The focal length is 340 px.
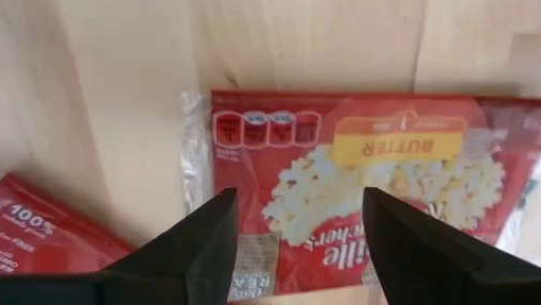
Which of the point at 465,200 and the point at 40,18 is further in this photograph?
the point at 465,200

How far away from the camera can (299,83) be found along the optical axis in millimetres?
138

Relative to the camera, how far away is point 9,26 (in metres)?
0.108

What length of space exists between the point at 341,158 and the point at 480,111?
0.212 feet

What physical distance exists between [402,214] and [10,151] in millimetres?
134

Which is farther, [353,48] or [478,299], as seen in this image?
[353,48]

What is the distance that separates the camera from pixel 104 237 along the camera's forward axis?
5.52 inches

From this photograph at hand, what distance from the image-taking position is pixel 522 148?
159mm

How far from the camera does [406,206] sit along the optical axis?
3.57 inches

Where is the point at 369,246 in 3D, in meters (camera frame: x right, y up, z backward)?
(0.029, -0.027, -0.101)

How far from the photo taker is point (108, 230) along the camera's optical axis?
147 mm

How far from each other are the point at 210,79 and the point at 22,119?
68mm

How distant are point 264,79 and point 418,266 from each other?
86 mm

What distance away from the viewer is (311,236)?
0.513ft

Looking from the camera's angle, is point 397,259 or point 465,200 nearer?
point 397,259

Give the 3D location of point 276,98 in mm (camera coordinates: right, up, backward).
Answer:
(2, 20, -127)

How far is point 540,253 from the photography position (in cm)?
23.2

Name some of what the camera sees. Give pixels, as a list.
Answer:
- popcorn bag (360, 187)
